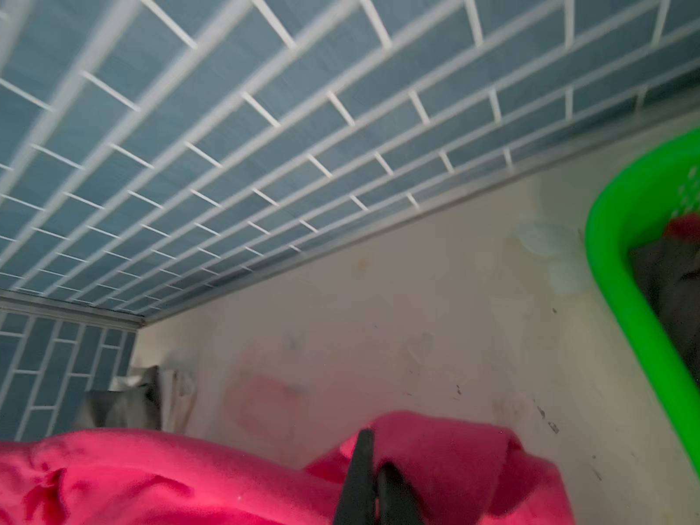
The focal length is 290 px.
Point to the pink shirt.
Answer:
(127, 477)

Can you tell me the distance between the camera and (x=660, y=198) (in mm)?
197

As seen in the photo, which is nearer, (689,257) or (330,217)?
(689,257)

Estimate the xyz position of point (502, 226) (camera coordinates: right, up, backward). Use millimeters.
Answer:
(172, 37, -319)

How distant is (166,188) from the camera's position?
39.9 cm

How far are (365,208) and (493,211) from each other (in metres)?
0.177

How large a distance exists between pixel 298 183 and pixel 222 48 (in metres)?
0.159

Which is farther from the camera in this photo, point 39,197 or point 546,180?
point 39,197

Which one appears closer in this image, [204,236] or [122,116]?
[122,116]

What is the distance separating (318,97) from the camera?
284 millimetres

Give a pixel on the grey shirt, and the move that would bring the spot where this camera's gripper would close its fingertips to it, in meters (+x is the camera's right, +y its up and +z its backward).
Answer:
(127, 404), offset (-0.416, -0.192, -0.476)

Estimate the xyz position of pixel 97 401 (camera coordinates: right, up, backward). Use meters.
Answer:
(-0.485, -0.253, -0.599)

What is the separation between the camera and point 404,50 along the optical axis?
0.240 meters

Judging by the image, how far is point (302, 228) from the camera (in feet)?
1.573

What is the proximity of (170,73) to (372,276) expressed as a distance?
0.934 feet

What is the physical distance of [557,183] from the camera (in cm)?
30.3

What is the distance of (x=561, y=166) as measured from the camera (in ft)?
1.012

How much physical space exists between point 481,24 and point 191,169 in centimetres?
33.3

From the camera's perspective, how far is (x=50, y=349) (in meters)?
0.657
